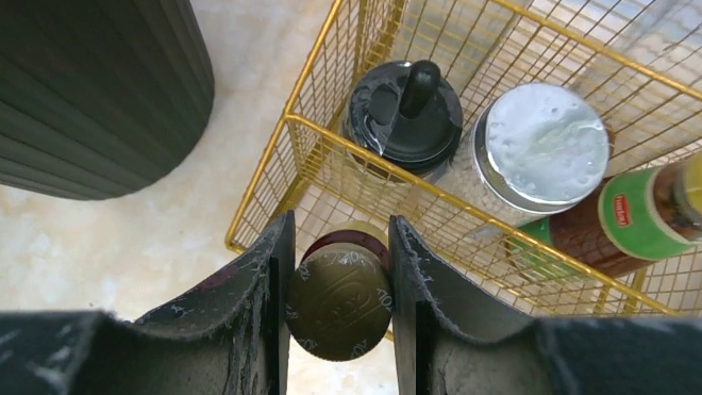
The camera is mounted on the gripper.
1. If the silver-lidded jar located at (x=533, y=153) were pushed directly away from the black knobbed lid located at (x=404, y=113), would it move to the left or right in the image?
right
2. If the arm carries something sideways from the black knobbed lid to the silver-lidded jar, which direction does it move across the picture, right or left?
right
